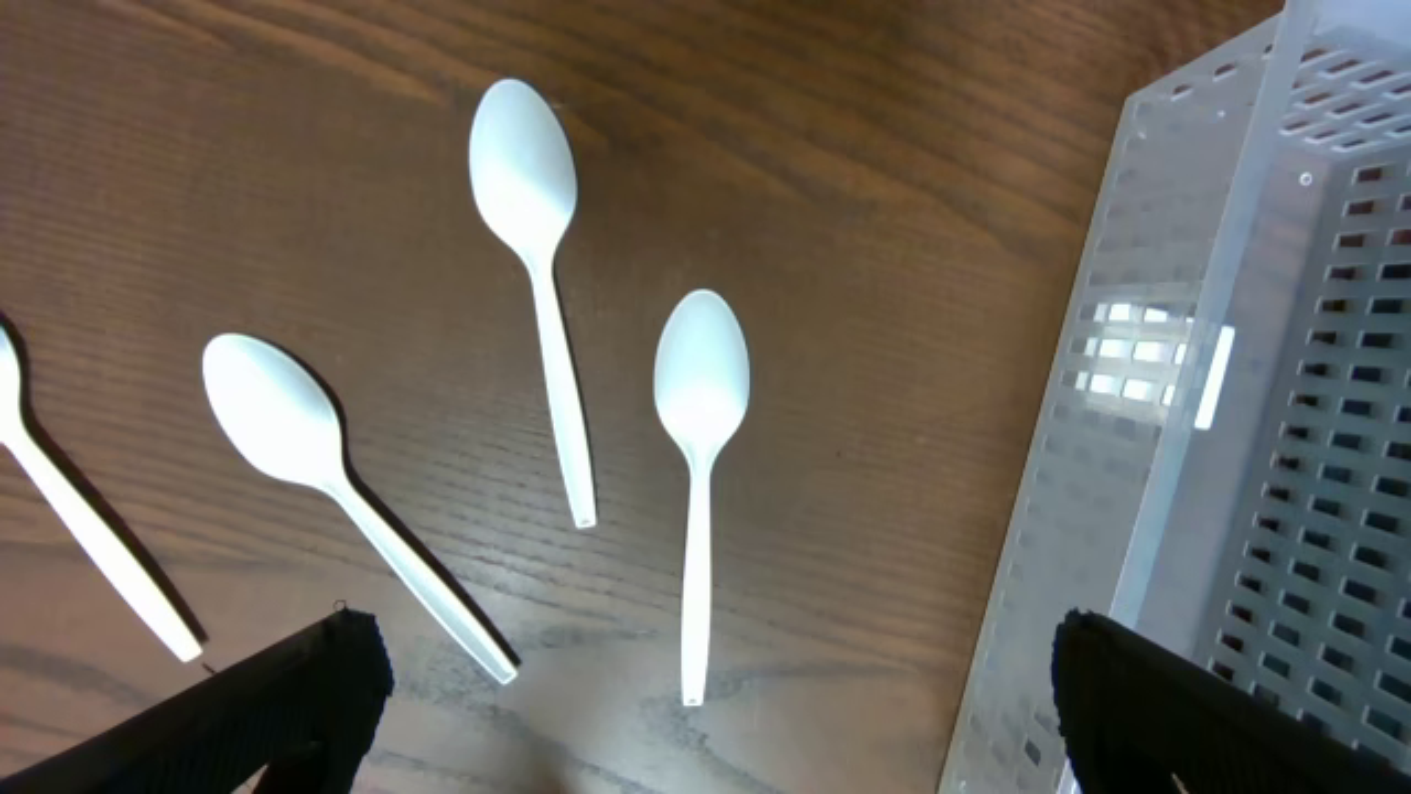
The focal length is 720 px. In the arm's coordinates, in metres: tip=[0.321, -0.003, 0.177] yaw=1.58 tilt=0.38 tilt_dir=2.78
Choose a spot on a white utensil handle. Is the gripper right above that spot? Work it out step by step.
White utensil handle: pixel (95, 537)
Spot straight below the gripper: (638, 435)
Offset right in the picture ~ -0.198 m
Offset up in the picture ~ -0.036 m
Picture right, in the arm's axes = (cos(yaw), sin(yaw)) = (cos(1.58), sin(1.58)) = (-0.009, 1.000)
Picture up, in the arm's axes = (-sin(yaw), cos(yaw)) = (-1.000, -0.009)
Move = offset right * picture right + offset up * picture up = -0.198 * (-0.009, 1.000) + (-0.036) * (-1.000, -0.009) = (0.038, -0.198) m
New position = tip + move = (0.321, -0.003) + (0.038, -0.198) = (0.359, -0.201) m
Length of the move = sqrt(0.038**2 + (-0.198)**2) = 0.202 m
Lined up (within 0.02 m)? 0.202 >= 0.02, so no
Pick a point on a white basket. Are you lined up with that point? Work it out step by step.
White basket: pixel (1222, 532)
Spot straight below the gripper: (638, 435)
Offset right in the picture ~ 0.260 m
Offset up in the picture ~ -0.045 m
Picture right, in the arm's axes = (cos(yaw), sin(yaw)) = (cos(1.58), sin(1.58)) = (-0.009, 1.000)
Picture up, in the arm's axes = (-sin(yaw), cos(yaw)) = (-1.000, -0.009)
Move = offset right * picture right + offset up * picture up = 0.260 * (-0.009, 1.000) + (-0.045) * (-1.000, -0.009) = (0.043, 0.260) m
New position = tip + move = (0.321, -0.003) + (0.043, 0.260) = (0.364, 0.257) m
Length of the move = sqrt(0.043**2 + 0.260**2) = 0.264 m
Lined up (within 0.02 m)? 0.264 >= 0.02, so no
